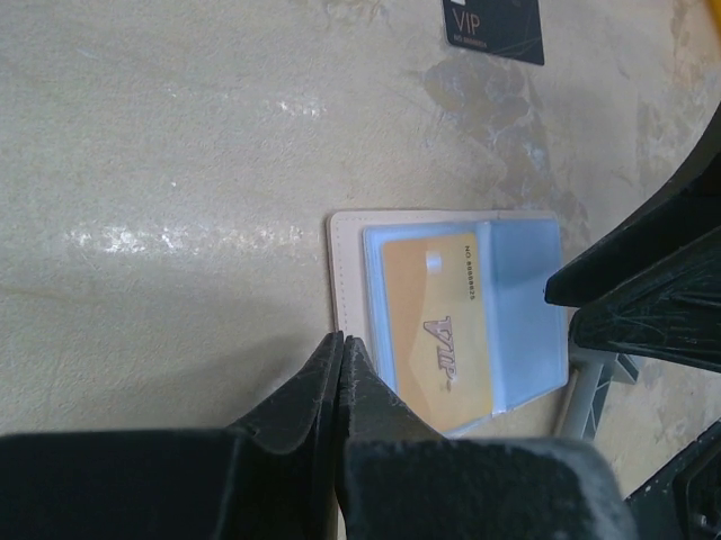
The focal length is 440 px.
* **lens-to-black card @ (493,27) distance:** 23 cm.
* **the gold card @ (434,291) length estimate:** 8 cm.
* **the gold card @ (434,291) to the black card @ (493,27) dist:** 15 cm.
